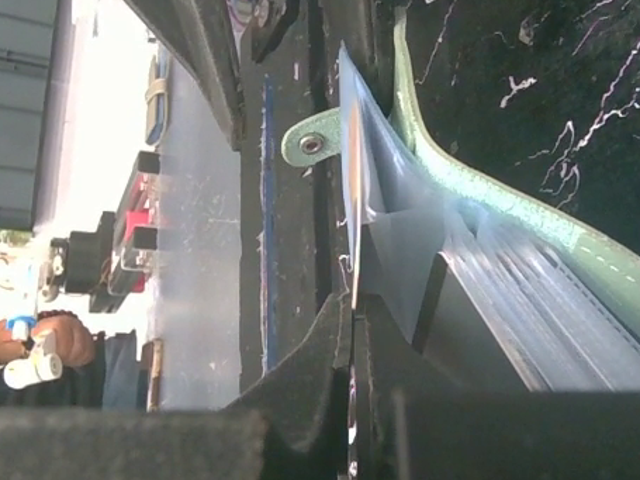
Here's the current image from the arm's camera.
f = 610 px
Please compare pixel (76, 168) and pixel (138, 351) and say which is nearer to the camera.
pixel (138, 351)
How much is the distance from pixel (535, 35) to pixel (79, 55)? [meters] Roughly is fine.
2.50 metres
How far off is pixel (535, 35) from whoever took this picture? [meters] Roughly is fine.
0.18 metres
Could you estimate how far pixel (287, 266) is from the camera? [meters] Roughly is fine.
0.36 metres
